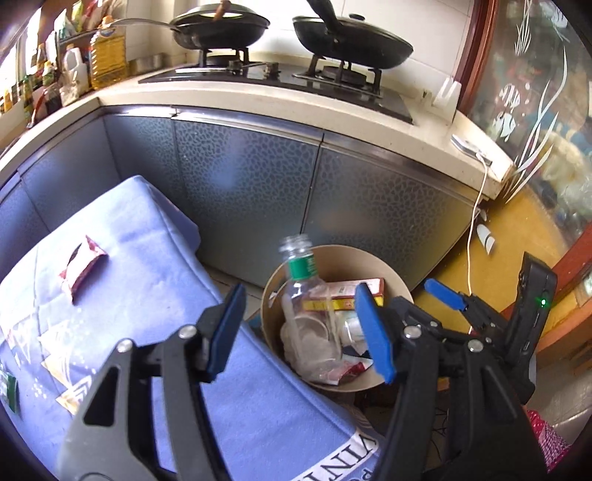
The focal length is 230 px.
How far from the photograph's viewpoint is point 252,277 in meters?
0.827

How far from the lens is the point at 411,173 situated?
382 millimetres

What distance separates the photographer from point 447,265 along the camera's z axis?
51.0 cm

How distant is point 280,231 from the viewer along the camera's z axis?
1.980 feet

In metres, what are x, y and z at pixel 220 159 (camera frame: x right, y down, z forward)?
(-0.186, -0.178, 0.495)

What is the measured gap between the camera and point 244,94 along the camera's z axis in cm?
35.5

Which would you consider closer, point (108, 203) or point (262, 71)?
point (108, 203)

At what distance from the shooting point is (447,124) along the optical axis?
506 mm

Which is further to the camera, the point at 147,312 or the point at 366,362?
the point at 366,362

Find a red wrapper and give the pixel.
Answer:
(81, 268)

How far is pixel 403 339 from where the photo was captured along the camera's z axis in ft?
0.236

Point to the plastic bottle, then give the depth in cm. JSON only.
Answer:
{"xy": [301, 292], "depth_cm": 28.0}

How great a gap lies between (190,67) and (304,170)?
0.526 meters

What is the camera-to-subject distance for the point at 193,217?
2.245 ft

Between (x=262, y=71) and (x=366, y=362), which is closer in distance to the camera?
(x=366, y=362)

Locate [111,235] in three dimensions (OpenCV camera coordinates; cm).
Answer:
(-25.2, 0.0, 23.1)

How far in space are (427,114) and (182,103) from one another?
63.8cm

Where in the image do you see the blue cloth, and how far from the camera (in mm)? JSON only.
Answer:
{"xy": [148, 281], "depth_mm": 208}

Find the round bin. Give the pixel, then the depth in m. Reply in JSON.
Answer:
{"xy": [396, 275], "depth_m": 0.314}

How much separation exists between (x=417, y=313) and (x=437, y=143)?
31.6cm

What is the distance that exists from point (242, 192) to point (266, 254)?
0.747ft
